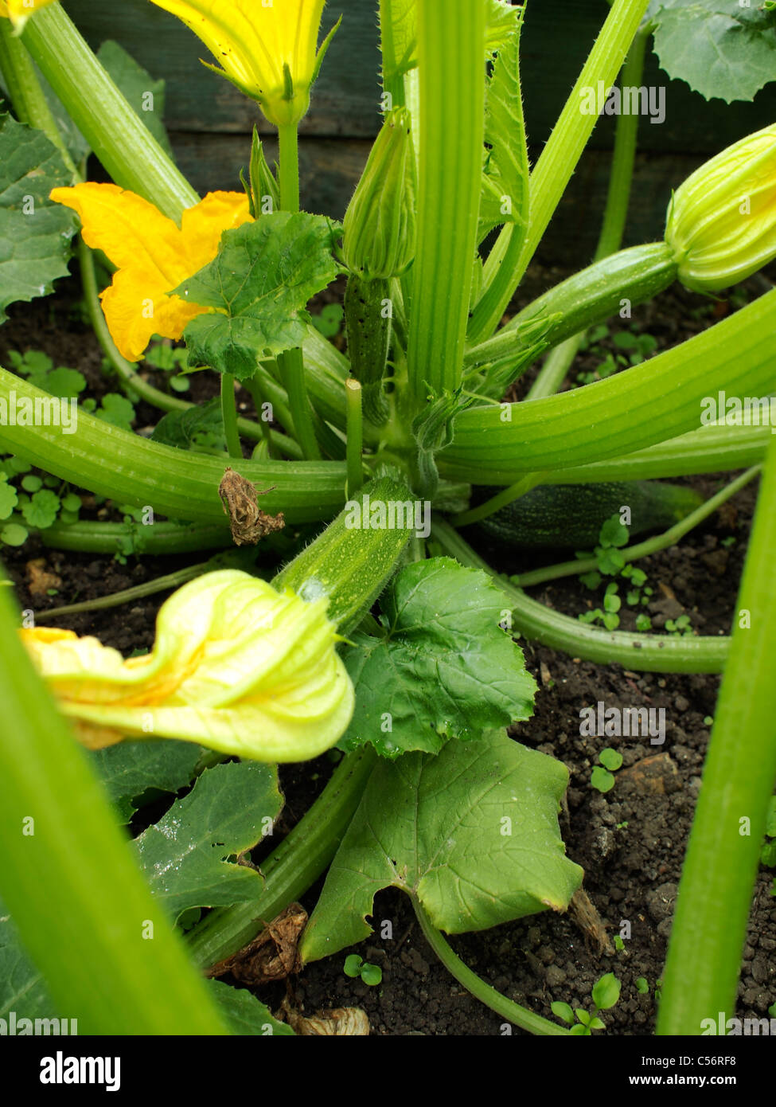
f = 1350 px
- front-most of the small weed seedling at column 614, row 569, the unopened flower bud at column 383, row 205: The unopened flower bud
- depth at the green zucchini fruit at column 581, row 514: 86.3 centimeters
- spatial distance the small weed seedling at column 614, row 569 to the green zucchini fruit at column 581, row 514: 4.3 centimeters
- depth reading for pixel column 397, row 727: 67.0 centimeters
